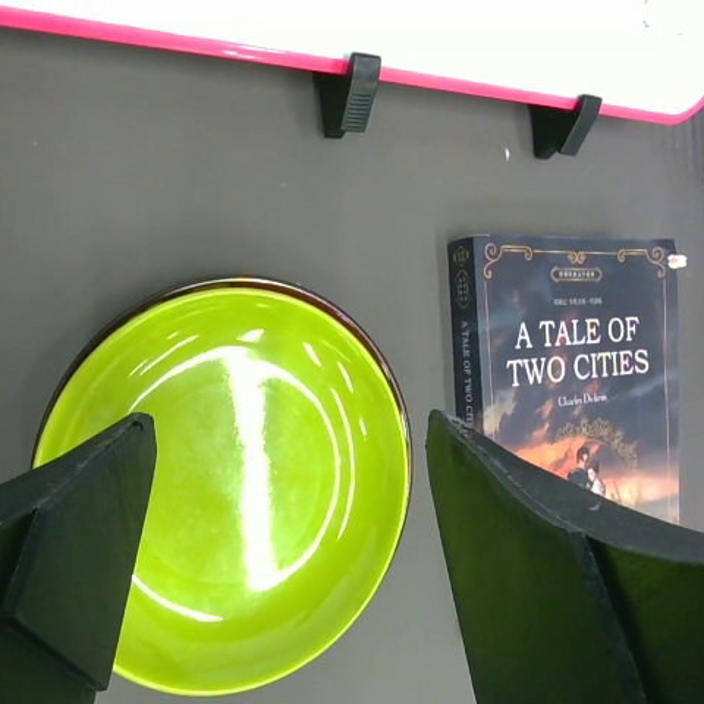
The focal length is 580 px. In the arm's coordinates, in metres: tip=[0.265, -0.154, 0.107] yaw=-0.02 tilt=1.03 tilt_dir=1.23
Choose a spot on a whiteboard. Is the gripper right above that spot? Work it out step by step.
Whiteboard: pixel (653, 57)
Where the gripper would land: (190, 417)
Offset right in the picture ≈ 0.236 m
Offset up in the picture ≈ 0.188 m
Picture right, in the arm's axes = (cos(yaw), sin(yaw)) = (cos(-0.02), sin(-0.02)) = (1.000, -0.020)
Picture up, in the arm's axes = (-sin(yaw), cos(yaw)) = (0.020, 1.000)
Move = offset right · picture right + offset up · picture up = 0.236 · (1.000, -0.020) + 0.188 · (0.020, 1.000) = (0.240, 0.183) m
New position = tip + move = (0.265, -0.154) + (0.240, 0.183) = (0.505, 0.029) m
Length of the move = √(0.240² + 0.183²) = 0.302 m
Lined up (within 0.02 m)? 0.302 ≥ 0.02, so no
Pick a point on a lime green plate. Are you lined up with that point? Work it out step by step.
Lime green plate: pixel (282, 484)
Where the gripper would land: (190, 417)
Offset right in the picture ≈ 0.041 m
Offset up in the picture ≈ -0.028 m
Picture right, in the arm's axes = (cos(yaw), sin(yaw)) = (cos(-0.02), sin(-0.02)) = (1.000, -0.020)
Picture up, in the arm's axes = (-sin(yaw), cos(yaw)) = (0.020, 1.000)
Move = offset right · picture right + offset up · picture up = 0.041 · (1.000, -0.020) + (-0.028) · (0.020, 1.000) = (0.040, -0.029) m
New position = tip + move = (0.265, -0.154) + (0.040, -0.029) = (0.305, -0.183) m
Length of the move = √(0.040² + (-0.029)²) = 0.049 m
Lined up (within 0.02 m)? 0.049 ≥ 0.02, so no
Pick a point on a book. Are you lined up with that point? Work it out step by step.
Book: pixel (565, 321)
Where the gripper would land: (190, 417)
Offset right in the picture ≈ 0.201 m
Offset up in the picture ≈ 0.048 m
Picture right, in the arm's axes = (cos(yaw), sin(yaw)) = (cos(-0.02), sin(-0.02)) = (1.000, -0.020)
Picture up, in the arm's axes = (-sin(yaw), cos(yaw)) = (0.020, 1.000)
Move = offset right · picture right + offset up · picture up = 0.201 · (1.000, -0.020) + 0.048 · (0.020, 1.000) = (0.202, 0.044) m
New position = tip + move = (0.265, -0.154) + (0.202, 0.044) = (0.467, -0.110) m
Length of the move = √(0.202² + 0.044²) = 0.207 m
Lined up (within 0.02 m)? 0.207 ≥ 0.02, so no
